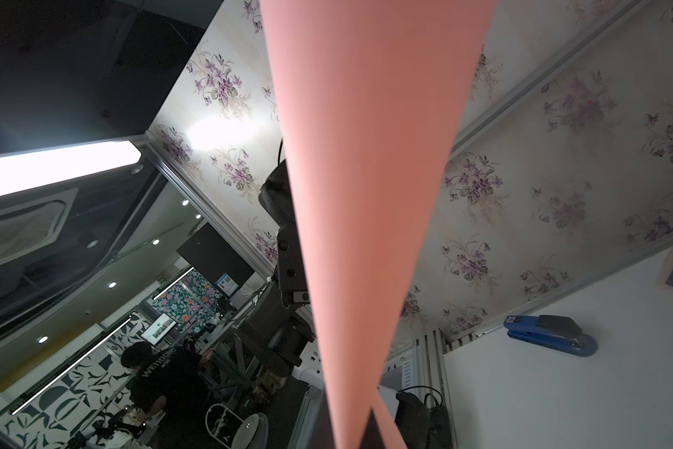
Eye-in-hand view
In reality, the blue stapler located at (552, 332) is 0.065 m wide.
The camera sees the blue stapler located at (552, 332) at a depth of 0.506 m.
